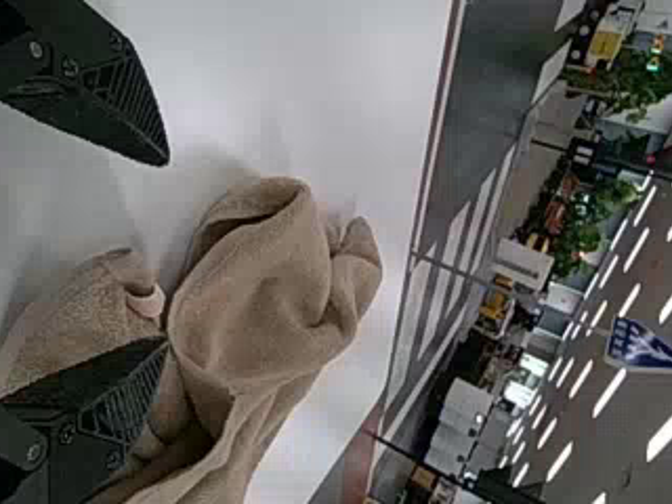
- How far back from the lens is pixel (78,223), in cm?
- 28.8cm
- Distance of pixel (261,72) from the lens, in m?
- 0.355m
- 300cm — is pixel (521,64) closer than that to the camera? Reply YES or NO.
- NO
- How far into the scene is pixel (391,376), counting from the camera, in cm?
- 507.2cm
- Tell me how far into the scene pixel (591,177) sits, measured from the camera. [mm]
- 12391mm
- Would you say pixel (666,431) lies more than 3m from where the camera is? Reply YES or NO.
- YES
